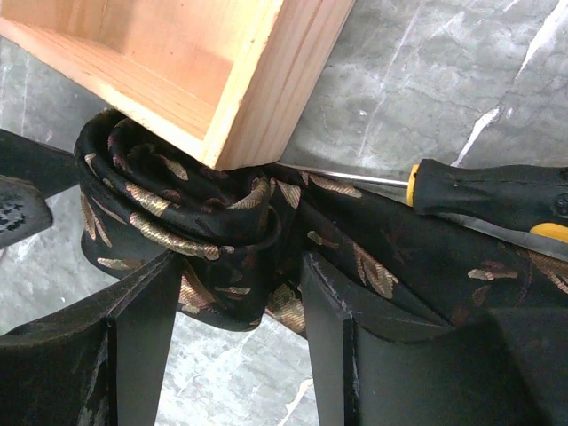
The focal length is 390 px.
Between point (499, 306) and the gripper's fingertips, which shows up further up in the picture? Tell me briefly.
The gripper's fingertips are further up in the picture.
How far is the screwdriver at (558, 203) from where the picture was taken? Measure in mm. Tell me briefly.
It's roughly 99mm from the lens.
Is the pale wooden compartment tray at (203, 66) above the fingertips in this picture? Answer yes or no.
Yes.
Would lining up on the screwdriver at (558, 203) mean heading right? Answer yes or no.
Yes
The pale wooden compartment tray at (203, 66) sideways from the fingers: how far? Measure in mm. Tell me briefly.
From here, 17mm left.
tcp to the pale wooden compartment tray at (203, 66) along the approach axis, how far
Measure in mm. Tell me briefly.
Approx. 69mm.
